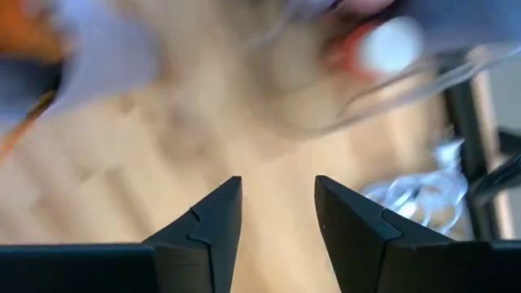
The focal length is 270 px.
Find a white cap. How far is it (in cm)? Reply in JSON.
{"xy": [391, 45], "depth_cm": 14.1}
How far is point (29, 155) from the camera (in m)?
0.260
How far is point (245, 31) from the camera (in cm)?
23.4
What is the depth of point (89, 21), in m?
0.228
